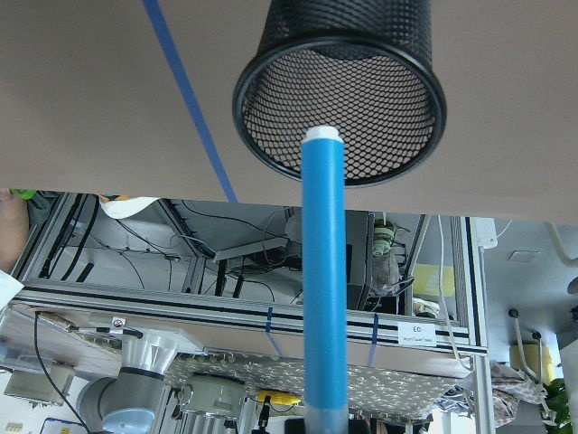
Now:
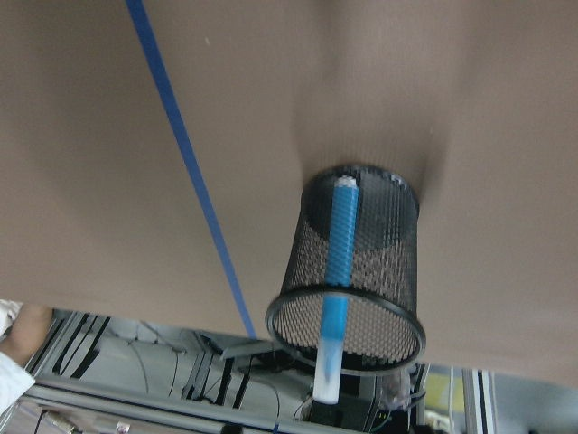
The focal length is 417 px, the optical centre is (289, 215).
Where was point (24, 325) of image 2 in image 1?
[1, 231]
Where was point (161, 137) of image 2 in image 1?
out of view
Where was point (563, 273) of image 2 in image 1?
out of view
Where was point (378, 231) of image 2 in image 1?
out of view
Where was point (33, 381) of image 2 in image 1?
[22, 285]
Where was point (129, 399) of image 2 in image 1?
[122, 295]
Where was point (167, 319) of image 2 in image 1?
[137, 188]
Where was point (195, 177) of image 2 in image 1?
out of view
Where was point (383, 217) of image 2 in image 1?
out of view
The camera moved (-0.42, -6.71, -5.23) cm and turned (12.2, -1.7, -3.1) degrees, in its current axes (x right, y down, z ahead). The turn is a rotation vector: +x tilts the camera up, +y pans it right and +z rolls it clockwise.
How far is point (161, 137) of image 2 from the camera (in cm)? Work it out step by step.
In image 1: out of view, so can't triangulate
Depth by eye ≈ 29.0 cm
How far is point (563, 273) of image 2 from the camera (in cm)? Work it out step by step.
In image 1: out of view, so can't triangulate
Depth by eye ≈ 30.8 cm
